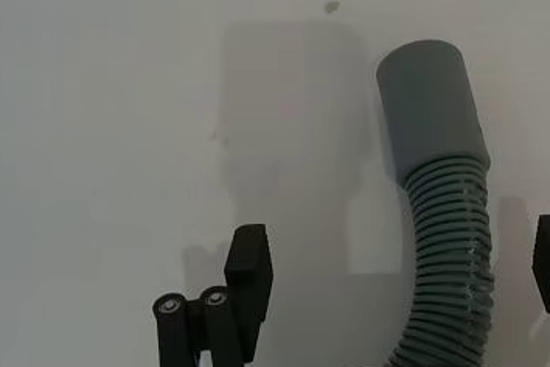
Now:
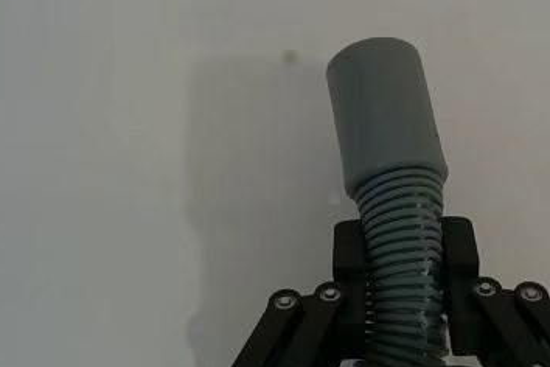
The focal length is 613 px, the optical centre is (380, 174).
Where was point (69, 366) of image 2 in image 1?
[136, 325]
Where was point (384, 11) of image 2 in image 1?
[423, 12]
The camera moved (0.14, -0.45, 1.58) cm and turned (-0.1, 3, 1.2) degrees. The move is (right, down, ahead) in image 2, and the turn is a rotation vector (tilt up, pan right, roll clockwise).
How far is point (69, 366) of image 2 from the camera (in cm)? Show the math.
Match in image 1: (136, 325)
Lens distortion: small
Without the rotation = (136, 325) rotated by (0.1, -3, -1.2) degrees = (101, 333)
Parallax in y = 333 - 366 = -33 px
Pixels from centre = 333 - 174 = 159 px
Depth = (focal length * move down - pixels from centre * move ahead) / parallax = (613 * (-0.45) - 159 * 1.58) / (-33) = (-275.85 - 251.22) / (-33) = -527.07 / (-33) = 16.0 cm
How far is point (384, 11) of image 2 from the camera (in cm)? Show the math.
Match in image 1: (423, 12)
Lens distortion: small
Without the rotation = (423, 12) rotated by (0.1, -3, -1.2) degrees = (387, 11)
Parallax in x = 387 - 384 = 3 px, too small to triangulate
Depth by eye ≈ 19.2 cm
